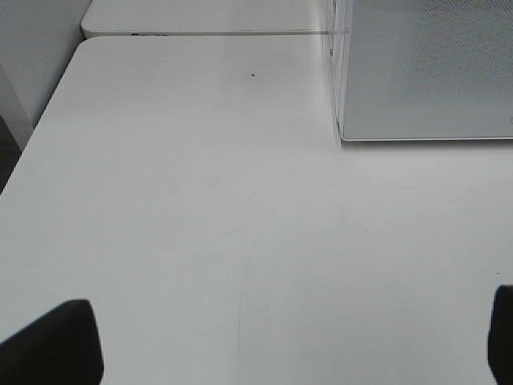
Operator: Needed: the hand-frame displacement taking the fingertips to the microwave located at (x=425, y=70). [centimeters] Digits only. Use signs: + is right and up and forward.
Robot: +12.6, +3.8, +37.9
